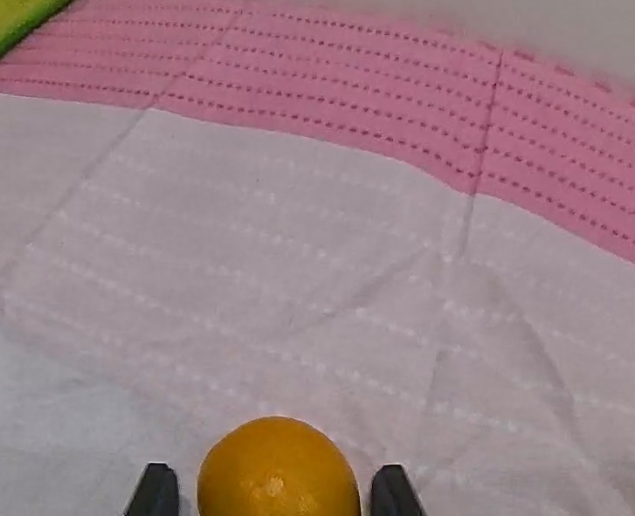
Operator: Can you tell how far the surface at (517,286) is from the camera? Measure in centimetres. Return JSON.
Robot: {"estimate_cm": 17.9}
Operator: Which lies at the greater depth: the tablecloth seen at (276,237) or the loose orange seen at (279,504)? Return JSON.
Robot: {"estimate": "tablecloth"}
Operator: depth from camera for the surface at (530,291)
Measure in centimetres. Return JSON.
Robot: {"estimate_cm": 17.8}
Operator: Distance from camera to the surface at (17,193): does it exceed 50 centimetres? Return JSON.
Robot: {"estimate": false}
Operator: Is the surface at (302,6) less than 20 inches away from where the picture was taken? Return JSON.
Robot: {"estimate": true}
